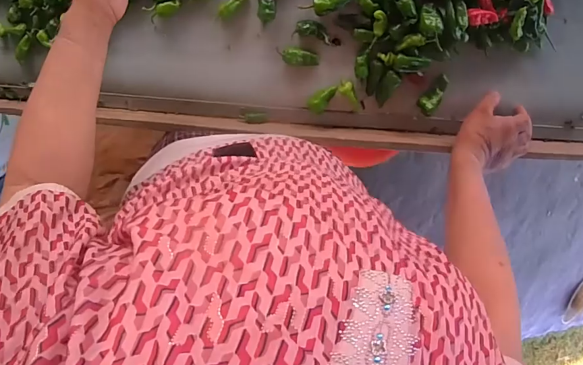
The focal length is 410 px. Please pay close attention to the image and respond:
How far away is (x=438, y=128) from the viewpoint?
0.572m

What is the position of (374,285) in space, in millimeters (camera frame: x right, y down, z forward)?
(53, 65, 244)

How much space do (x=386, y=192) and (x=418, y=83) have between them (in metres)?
1.018

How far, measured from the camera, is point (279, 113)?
22.41 inches

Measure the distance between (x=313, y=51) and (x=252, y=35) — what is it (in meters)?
0.086

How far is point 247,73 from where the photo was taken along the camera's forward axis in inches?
21.25

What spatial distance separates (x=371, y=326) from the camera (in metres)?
0.224

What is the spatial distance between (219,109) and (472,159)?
0.358 metres

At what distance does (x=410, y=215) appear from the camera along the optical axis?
5.527 ft

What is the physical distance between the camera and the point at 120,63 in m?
0.543

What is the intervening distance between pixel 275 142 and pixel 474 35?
31.7 centimetres

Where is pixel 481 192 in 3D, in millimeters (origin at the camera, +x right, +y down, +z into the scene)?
(240, 23, 473)

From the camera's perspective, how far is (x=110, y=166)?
1.112 metres

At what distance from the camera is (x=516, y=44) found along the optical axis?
1.638 feet

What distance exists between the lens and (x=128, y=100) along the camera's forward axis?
56.7cm

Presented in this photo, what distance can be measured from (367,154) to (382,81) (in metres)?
0.587

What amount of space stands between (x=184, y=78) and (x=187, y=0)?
0.370ft

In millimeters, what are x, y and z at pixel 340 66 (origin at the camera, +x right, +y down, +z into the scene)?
(69, -154, 531)
